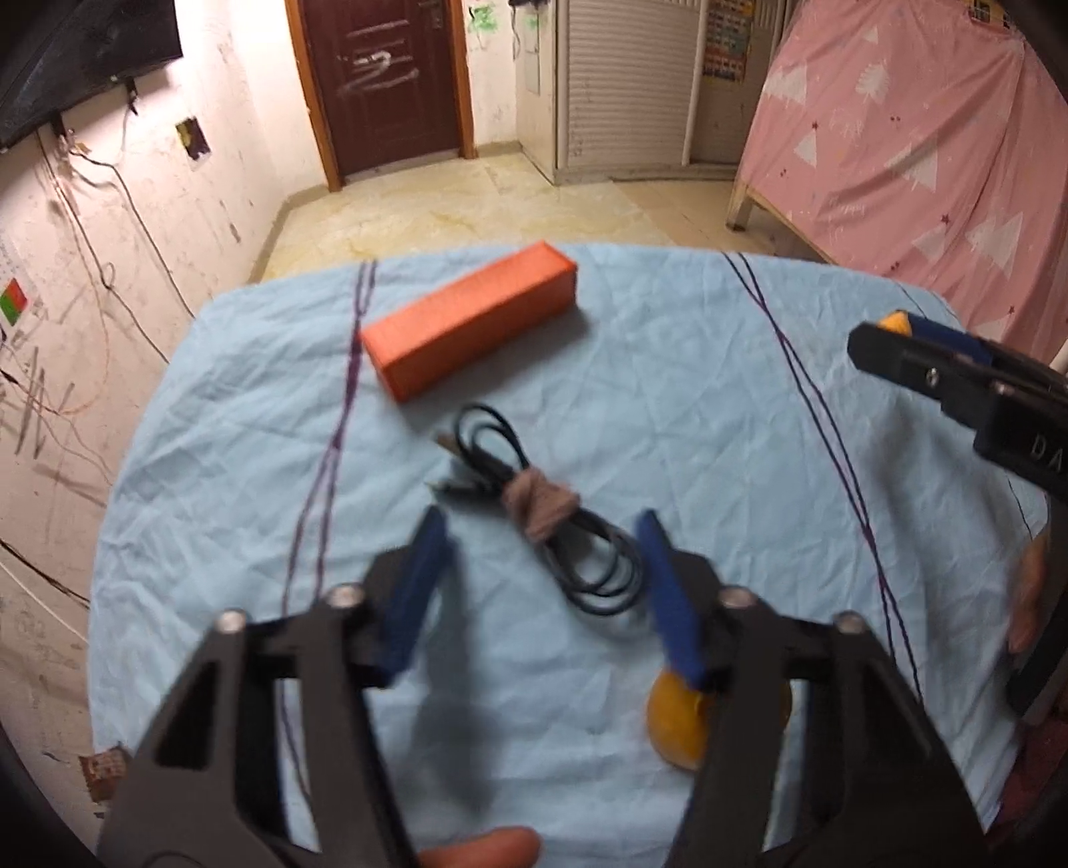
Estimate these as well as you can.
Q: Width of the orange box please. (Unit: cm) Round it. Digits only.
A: 3
